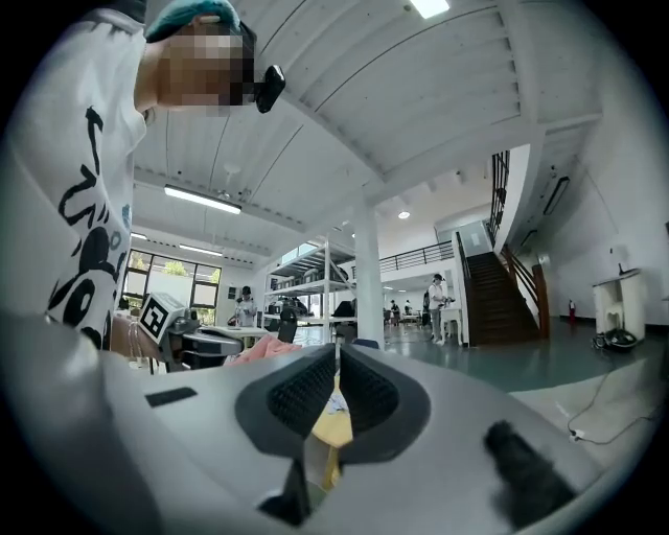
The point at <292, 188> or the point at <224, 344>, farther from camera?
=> point at <292, 188>
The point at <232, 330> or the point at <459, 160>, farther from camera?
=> point at <232, 330>
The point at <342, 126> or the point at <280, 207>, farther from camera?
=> point at <280, 207>
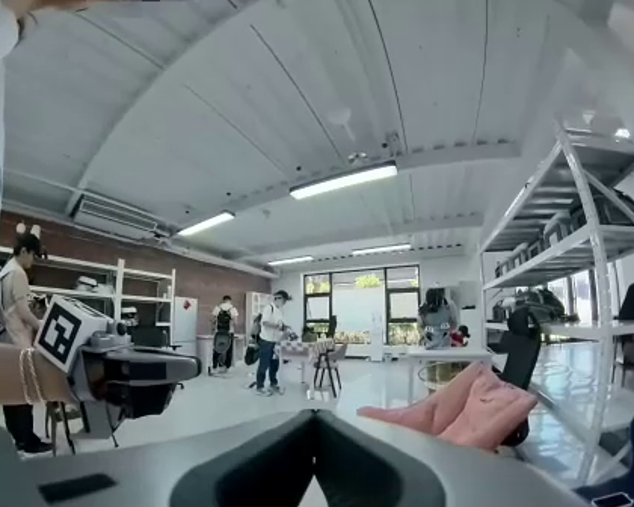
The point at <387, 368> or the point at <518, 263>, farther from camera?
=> point at <387, 368>
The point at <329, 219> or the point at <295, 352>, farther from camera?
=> point at <329, 219>
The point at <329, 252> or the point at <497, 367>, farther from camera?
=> point at <329, 252>
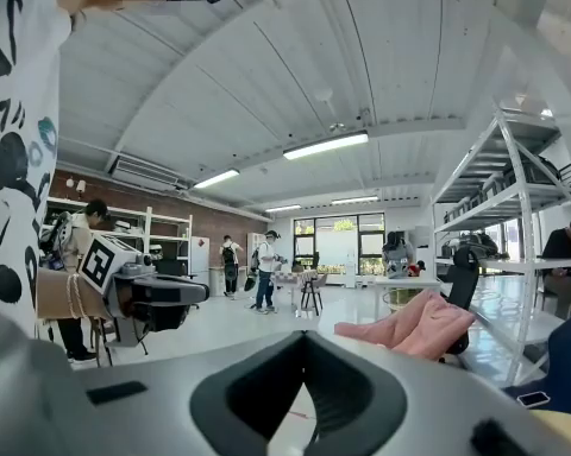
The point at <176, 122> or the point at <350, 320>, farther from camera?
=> point at <350, 320>
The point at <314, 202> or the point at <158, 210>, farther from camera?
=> point at <314, 202>
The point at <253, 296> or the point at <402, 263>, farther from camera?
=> point at <253, 296>
